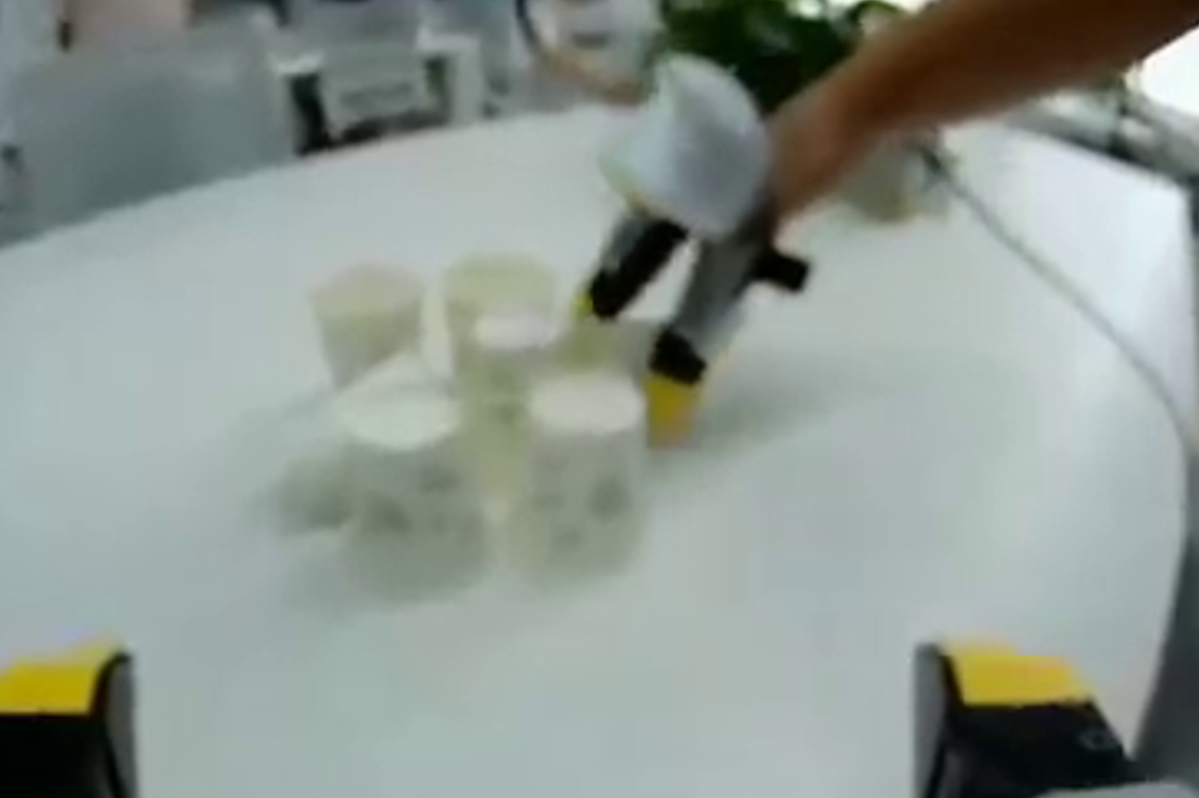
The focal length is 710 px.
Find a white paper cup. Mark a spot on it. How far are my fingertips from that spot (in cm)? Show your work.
Where the fingertips would meet: pixel (490, 630), depth ≈ 12.4 cm
White paper cup: pixel (372, 306), depth ≈ 40.3 cm
Forward = object depth - fingertip depth = 40.3 - 12.4 = 27.9 cm
Right of the fingertips ≈ -7.3 cm
Down from the fingertips ≈ -8.0 cm
Distance = √(forward² + right² + down²) = √(27.9² + (-7.3)² + (-8.0)²) = 29.9 cm
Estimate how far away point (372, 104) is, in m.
2.829
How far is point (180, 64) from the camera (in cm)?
96.3
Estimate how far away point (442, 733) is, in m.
0.252
